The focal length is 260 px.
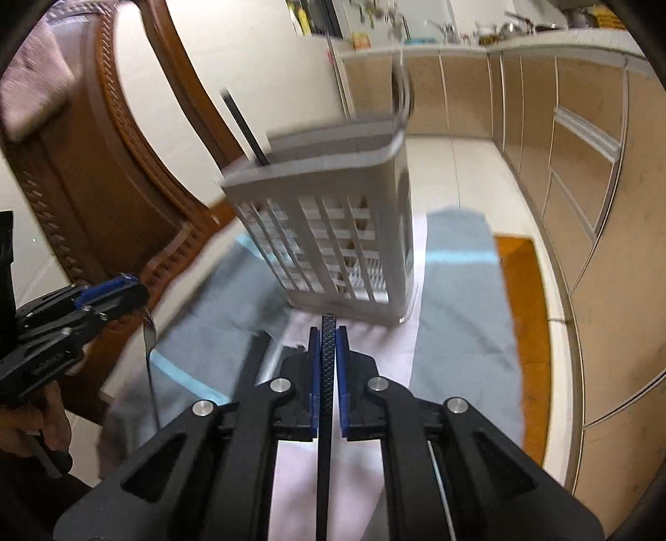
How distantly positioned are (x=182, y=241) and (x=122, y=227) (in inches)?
3.18

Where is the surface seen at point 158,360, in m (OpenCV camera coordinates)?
(-0.204, 0.107, 0.241)

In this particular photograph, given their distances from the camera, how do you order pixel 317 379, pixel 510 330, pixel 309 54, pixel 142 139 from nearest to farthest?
pixel 317 379
pixel 510 330
pixel 142 139
pixel 309 54

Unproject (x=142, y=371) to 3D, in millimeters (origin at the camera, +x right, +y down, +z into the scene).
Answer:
(-216, 116, 219)

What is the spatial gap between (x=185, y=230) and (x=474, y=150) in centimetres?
184.9

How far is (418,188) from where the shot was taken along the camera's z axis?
121.4cm

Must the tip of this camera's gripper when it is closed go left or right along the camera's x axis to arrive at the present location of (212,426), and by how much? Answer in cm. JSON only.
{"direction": "left", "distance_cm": 3.5}

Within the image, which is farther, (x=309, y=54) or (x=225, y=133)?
(x=309, y=54)

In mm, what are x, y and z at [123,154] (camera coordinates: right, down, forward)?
(-235, -132, 198)

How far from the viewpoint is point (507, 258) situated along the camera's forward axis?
0.242 metres

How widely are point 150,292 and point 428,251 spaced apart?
317 mm

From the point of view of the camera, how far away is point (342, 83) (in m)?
1.516

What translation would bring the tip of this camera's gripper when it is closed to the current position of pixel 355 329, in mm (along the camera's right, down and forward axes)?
(22, 19, 105)

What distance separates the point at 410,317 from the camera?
0.225 meters

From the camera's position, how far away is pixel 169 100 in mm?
542

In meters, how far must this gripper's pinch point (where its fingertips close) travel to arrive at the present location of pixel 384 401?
0.061

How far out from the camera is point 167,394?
0.221 meters

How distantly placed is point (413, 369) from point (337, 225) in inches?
5.00

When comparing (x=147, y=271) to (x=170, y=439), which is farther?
(x=147, y=271)

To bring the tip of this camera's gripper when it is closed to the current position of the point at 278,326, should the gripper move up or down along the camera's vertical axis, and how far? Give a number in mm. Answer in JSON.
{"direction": "down", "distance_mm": 22}

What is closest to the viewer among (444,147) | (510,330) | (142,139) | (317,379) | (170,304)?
(317,379)

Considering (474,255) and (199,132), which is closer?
(474,255)

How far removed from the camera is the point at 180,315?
288 millimetres

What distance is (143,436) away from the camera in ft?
0.590

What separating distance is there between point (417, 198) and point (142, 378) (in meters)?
1.223

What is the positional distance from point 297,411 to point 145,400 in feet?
0.864

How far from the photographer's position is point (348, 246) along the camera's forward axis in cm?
18.4
